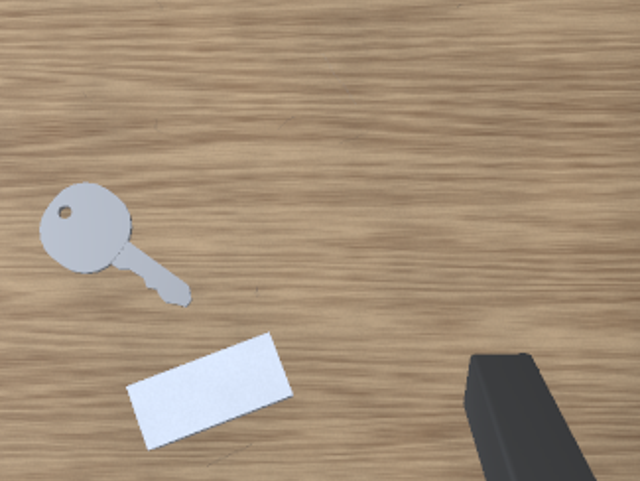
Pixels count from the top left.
true distance the block located at (209, 391) to pixel (237, 403)	0.3in.
the key located at (103, 239) z-depth	10.6in.
camera range to the block located at (209, 391)	9.5in.
3D dist the key located at (103, 239) to pixel (404, 182)	3.5in.
pixel (93, 68) observed depth	11.1in.
measured depth of pixel (10, 60)	11.1in.
